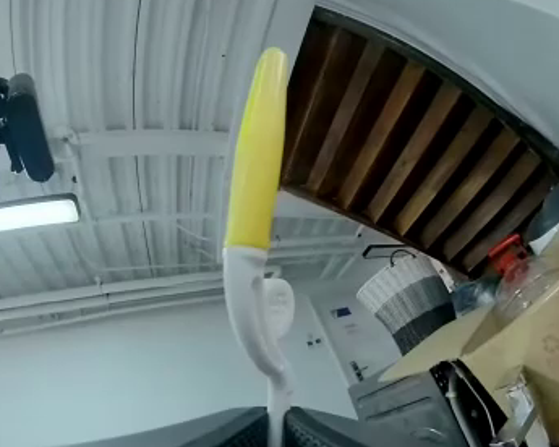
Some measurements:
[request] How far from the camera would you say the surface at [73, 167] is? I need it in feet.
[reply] about 4 ft
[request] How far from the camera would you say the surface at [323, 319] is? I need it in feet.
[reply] about 9 ft
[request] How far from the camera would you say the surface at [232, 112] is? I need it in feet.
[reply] about 6 ft
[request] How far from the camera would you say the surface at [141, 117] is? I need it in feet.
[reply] about 5 ft
